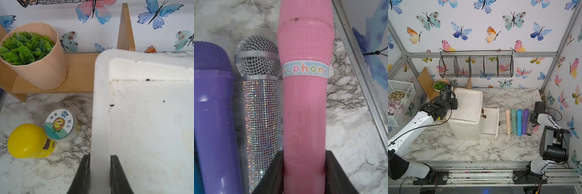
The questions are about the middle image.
> Next, the distance between the rhinestone-covered microphone at (263, 109) and pixel (268, 89). A rough figure will do.
Around 2 cm.
> Estimate the extra distance from the camera to pixel (239, 151) compared with pixel (268, 89). A rough figure will do.
Pixel (239, 151) is farther by 3 cm.
> Does the rhinestone-covered microphone at (263, 109) appear closer to the camera than pixel (230, 24) in this picture?
yep
> Let me check the distance from pixel (387, 101) to pixel (239, 151). A rough figure will do.
approx 27 cm
> What distance separates pixel (344, 94) from the camera? A rough figure will do.
16 cm.
> Which is nearer to us in this shot, pixel (201, 114) or pixel (387, 101)?
Going with pixel (201, 114).
> What's the distance from my viewpoint to pixel (205, 87)? A rough figure will do.
Looks like 11 cm.
